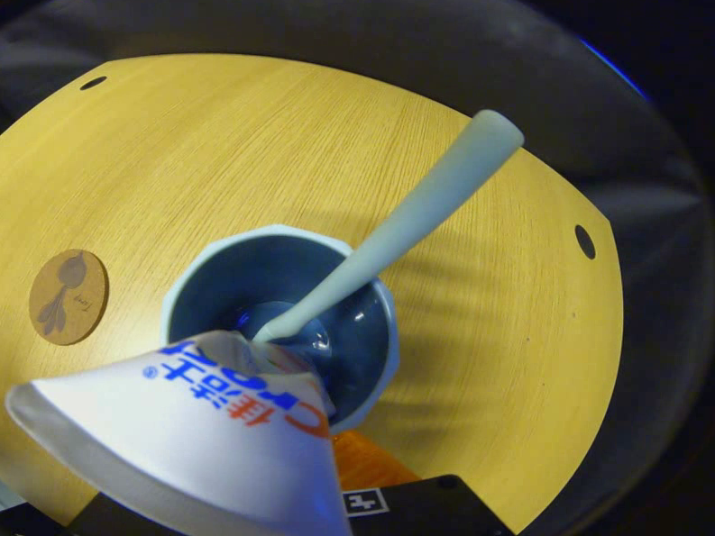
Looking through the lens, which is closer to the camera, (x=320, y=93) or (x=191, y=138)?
(x=191, y=138)

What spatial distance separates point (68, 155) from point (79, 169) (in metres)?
0.049

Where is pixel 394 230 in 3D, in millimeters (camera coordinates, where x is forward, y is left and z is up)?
(86, -11, 13)

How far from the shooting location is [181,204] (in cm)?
19.1

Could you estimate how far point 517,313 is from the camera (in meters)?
0.235

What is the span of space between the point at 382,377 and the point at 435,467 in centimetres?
16.6

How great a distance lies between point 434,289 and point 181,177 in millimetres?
229

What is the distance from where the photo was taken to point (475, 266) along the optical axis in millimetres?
238

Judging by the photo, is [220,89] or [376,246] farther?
[220,89]

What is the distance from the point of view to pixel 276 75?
0.289 metres

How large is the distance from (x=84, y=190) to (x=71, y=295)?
0.390 ft

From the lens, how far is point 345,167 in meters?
0.243

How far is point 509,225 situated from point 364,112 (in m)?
0.207

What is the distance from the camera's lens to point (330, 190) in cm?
22.8

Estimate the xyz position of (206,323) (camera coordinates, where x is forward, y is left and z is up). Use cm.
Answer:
(10.8, 6.3, -2.7)

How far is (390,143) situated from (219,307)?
0.808 feet

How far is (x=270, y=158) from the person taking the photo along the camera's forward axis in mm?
227

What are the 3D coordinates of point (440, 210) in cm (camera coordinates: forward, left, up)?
(7.6, -2.3, 1.8)

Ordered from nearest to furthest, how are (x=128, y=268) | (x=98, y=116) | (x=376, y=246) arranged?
(x=376, y=246) < (x=128, y=268) < (x=98, y=116)

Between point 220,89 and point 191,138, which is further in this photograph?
point 220,89

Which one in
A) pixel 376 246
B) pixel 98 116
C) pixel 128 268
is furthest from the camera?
pixel 98 116

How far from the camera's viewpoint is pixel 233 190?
20.7 centimetres

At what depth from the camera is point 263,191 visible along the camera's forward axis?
0.213 metres
